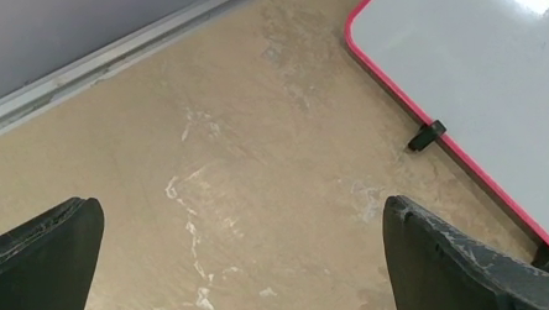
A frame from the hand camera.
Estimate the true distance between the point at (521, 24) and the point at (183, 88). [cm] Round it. About 30 cm.
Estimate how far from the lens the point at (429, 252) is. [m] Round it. The point at (429, 252) sits about 0.11 m away.
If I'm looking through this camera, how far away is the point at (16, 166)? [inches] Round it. 15 in or so.
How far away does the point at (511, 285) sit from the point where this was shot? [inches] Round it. Close to 3 in.
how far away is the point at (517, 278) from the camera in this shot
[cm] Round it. Maybe 9 cm.
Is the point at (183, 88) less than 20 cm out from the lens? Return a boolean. False
